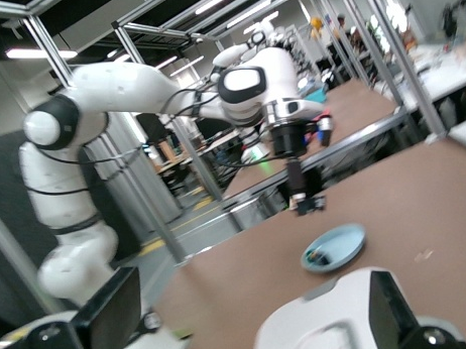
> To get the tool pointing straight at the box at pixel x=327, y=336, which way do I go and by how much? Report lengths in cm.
right by 6.8 cm / down by 22.9 cm
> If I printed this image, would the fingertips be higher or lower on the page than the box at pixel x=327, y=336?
higher
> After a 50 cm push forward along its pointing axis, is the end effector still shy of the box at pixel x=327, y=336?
nope
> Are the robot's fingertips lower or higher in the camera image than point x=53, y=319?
higher
